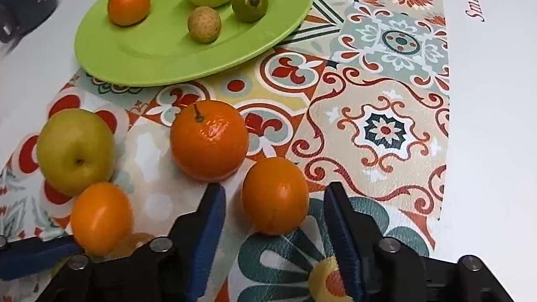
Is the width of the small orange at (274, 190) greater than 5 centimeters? Nope
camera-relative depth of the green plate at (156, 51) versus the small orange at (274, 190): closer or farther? farther
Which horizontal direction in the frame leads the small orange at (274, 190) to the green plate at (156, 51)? left
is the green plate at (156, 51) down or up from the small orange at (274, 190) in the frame up
